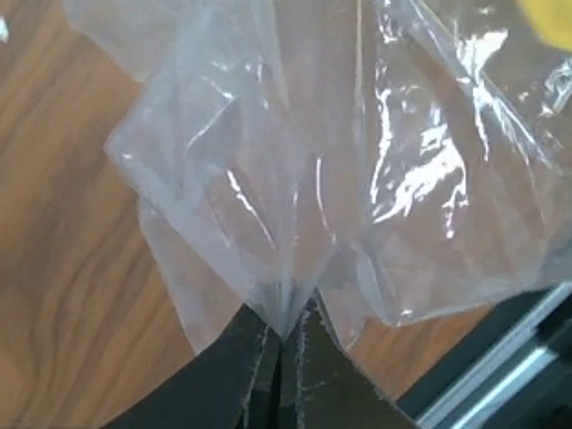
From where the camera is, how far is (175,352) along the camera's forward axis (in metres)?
0.308

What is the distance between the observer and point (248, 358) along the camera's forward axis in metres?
0.101

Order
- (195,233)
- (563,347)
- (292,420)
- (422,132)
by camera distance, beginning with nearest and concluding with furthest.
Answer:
(292,420) < (422,132) < (195,233) < (563,347)

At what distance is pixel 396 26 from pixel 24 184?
14.4cm

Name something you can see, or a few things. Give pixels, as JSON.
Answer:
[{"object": "clear crinkly orange-zippered plastic bag", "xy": [336, 99]}]

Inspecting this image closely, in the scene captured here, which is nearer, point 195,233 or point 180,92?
point 180,92

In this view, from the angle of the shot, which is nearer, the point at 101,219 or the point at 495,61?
the point at 495,61

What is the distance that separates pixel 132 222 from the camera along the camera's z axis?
27.3cm

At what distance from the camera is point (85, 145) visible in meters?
0.256

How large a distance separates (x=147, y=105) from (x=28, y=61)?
4.1 centimetres

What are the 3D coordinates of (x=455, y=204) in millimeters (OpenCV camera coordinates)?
(63, -4, 264)

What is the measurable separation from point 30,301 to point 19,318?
0.010 meters

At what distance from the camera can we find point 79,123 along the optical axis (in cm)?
25.1

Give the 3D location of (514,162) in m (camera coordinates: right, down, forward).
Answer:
(0.083, -0.019, 0.256)

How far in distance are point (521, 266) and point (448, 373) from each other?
66 mm

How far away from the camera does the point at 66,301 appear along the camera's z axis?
0.293m

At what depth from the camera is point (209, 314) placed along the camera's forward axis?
0.296 metres

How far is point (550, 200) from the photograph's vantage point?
265 mm
